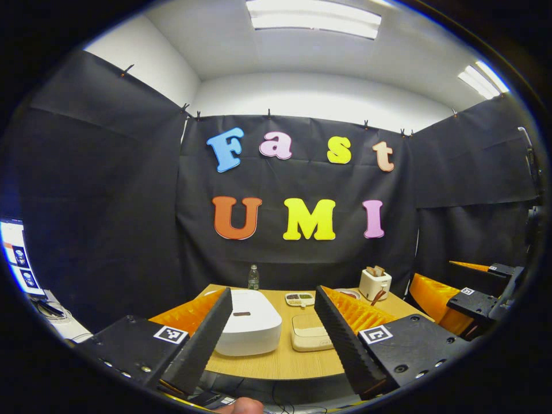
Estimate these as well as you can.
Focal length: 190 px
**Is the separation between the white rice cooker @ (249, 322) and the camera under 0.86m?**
yes

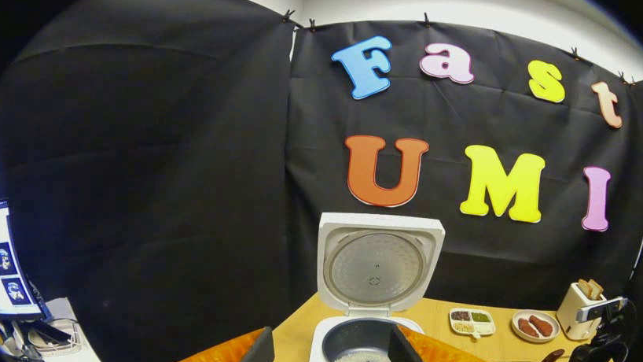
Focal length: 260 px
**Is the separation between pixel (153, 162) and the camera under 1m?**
yes

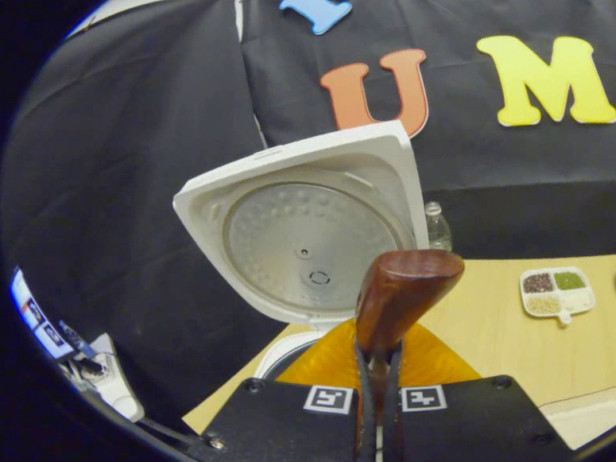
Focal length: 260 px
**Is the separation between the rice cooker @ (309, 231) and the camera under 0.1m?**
no

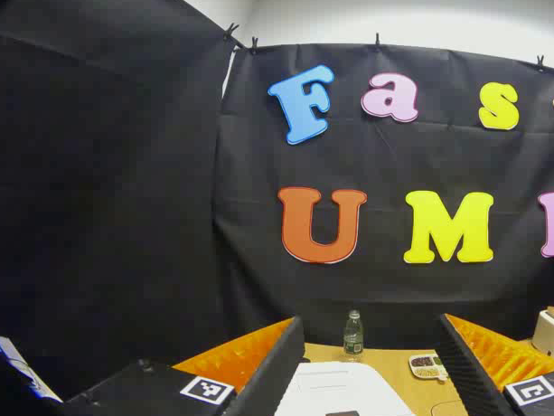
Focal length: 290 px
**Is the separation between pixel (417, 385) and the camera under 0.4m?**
no

